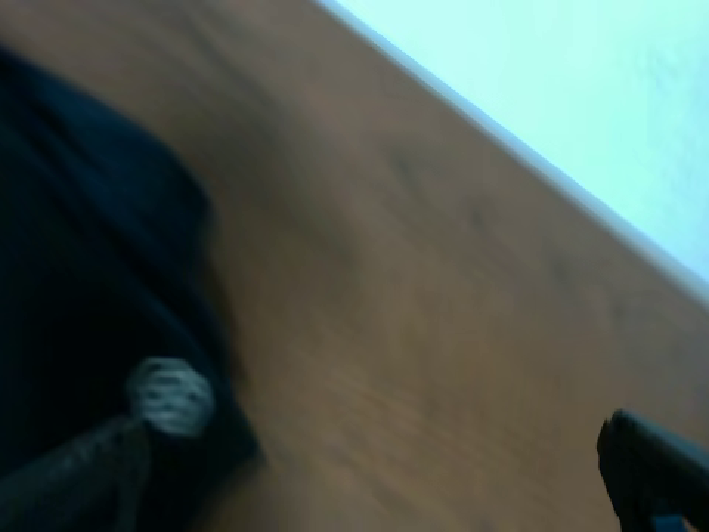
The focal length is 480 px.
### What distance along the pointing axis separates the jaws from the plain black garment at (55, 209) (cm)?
9.9 centimeters

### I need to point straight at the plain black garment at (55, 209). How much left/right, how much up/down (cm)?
12.0 centimeters left and 1.3 centimeters up

